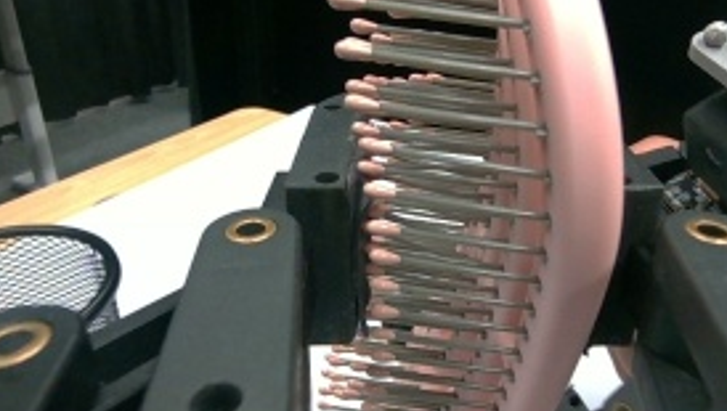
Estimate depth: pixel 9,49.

approx. 160 centimetres

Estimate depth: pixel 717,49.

approx. 14 centimetres

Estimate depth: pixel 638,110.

approx. 108 centimetres

